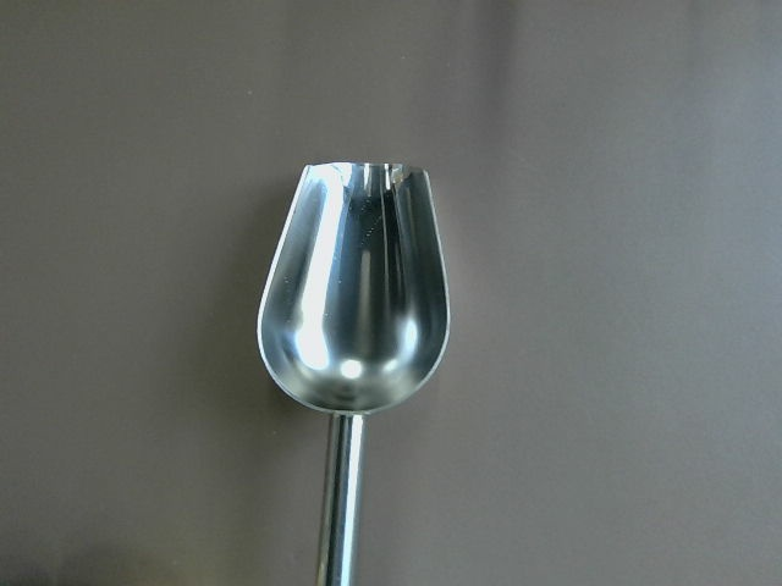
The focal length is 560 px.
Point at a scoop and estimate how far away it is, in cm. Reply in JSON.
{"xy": [354, 316], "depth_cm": 29.0}
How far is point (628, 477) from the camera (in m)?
0.304
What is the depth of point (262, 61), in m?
0.343
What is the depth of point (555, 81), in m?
0.330
